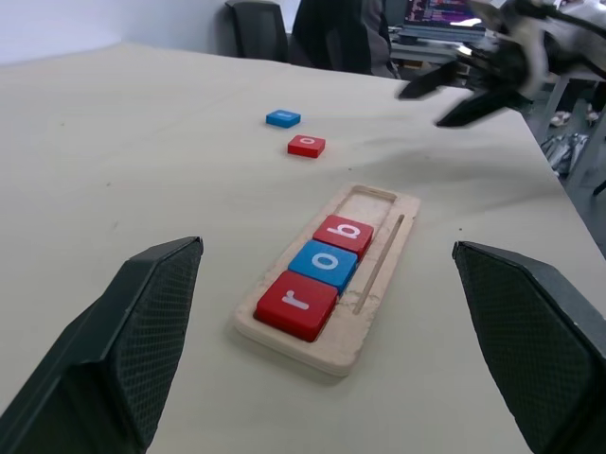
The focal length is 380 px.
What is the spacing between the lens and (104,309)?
0.06 m

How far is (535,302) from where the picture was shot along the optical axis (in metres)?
0.07

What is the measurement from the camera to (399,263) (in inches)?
8.25

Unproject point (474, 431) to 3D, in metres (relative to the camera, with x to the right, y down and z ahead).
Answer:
(0.051, 0.061, 0.110)

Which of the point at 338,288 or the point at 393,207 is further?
the point at 393,207

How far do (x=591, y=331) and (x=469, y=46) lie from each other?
0.33 metres

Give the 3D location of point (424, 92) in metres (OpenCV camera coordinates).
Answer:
(0.130, -0.147, 0.395)

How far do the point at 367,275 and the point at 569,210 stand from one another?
19.7cm

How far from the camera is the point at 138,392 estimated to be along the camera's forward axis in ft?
0.21

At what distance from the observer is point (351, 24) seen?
1103 millimetres

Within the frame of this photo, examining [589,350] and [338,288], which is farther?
[338,288]

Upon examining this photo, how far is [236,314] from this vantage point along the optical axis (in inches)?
6.23

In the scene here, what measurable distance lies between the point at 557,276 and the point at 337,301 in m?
0.11

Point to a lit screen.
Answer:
(440, 10)

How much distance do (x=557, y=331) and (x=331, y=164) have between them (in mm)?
277

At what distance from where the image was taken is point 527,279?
71 mm

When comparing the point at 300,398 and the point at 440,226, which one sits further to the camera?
the point at 440,226

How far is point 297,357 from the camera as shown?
0.482ft
